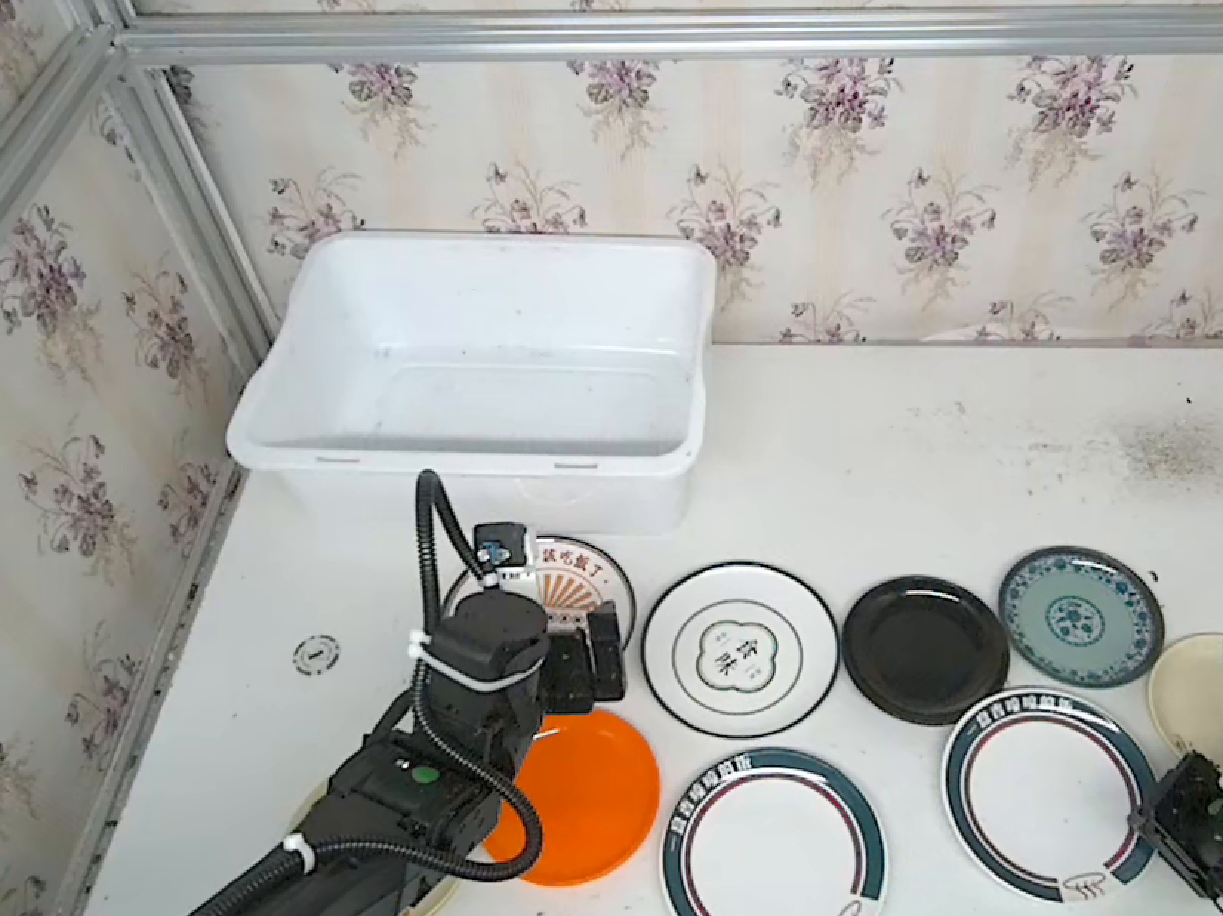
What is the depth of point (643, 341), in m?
1.21
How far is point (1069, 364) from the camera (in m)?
1.25
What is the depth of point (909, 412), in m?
1.19
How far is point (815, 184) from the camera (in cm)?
116.1
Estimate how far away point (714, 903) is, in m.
0.83
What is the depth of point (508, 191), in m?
1.16
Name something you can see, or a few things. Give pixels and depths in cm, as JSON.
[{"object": "green rimmed white plate", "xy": [775, 863], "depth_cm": 85.5}, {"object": "white plastic bin", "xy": [548, 385], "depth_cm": 119.8}, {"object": "white plate black flower outline", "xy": [735, 648], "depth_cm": 98.2}]
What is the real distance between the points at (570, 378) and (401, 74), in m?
0.35
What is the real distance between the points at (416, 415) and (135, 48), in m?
0.42
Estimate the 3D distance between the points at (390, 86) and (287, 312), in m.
0.25
